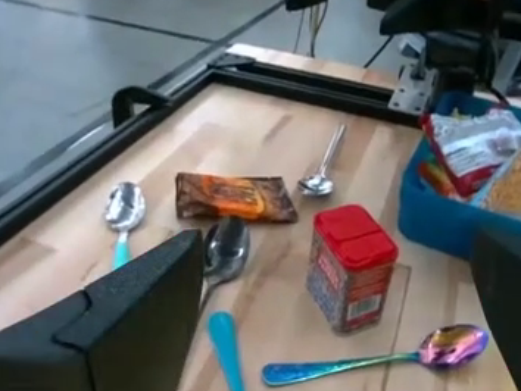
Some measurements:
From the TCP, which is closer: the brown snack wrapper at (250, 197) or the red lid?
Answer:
The red lid.
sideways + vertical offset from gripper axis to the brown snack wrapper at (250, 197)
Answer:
Left by 5.9 cm, down by 15.0 cm.
